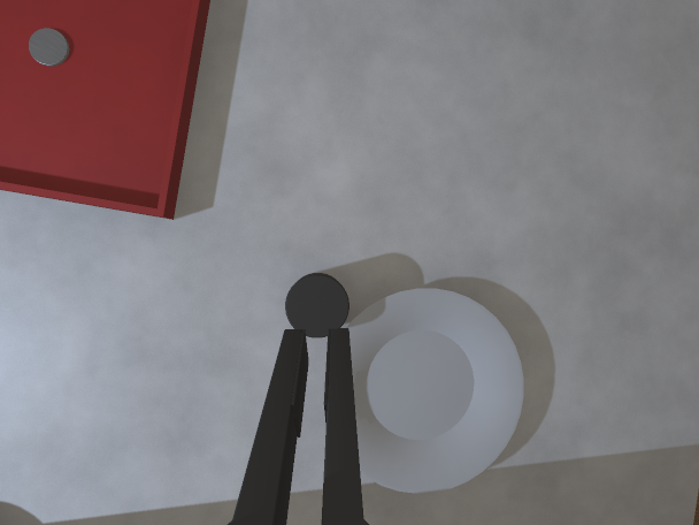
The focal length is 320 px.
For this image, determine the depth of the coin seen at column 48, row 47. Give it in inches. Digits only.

8.8

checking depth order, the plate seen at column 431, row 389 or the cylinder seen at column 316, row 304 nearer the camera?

cylinder

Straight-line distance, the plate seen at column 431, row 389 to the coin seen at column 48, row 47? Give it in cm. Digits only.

37.4

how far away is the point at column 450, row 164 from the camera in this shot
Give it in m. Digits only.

0.257

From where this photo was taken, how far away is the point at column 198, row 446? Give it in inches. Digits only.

9.5

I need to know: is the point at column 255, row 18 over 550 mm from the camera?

No

